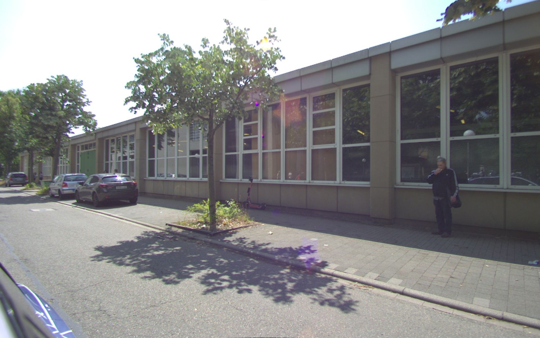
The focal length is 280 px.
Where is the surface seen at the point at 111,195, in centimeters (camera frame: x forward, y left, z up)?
(1227, 676, -116)

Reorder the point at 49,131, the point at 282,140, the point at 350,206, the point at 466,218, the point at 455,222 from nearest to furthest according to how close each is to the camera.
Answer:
the point at 455,222 < the point at 466,218 < the point at 350,206 < the point at 282,140 < the point at 49,131

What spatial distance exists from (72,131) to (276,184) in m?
17.9

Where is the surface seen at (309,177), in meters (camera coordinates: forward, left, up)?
(9.80, -1.53, -0.34)

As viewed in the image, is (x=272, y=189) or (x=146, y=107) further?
(x=272, y=189)

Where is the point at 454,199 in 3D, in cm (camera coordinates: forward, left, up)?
(614, -412, -68)

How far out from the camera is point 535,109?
1892 cm

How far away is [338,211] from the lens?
892cm

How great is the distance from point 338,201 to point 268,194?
2.97 meters

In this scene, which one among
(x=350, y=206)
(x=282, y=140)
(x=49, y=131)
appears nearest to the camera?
(x=350, y=206)

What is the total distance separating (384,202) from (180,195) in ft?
35.5

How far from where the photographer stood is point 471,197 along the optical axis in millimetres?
6633

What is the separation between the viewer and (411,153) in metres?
7.69

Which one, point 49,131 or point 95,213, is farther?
point 49,131

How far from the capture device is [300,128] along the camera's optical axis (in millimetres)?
10254

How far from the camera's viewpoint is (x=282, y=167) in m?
10.6

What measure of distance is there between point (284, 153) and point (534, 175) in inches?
276

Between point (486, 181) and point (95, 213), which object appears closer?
point (486, 181)

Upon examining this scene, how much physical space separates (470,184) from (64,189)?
61.5ft

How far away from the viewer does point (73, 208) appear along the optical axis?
13.1 meters

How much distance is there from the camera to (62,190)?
1587cm

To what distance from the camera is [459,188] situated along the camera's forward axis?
6.15 meters

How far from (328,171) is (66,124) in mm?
18190
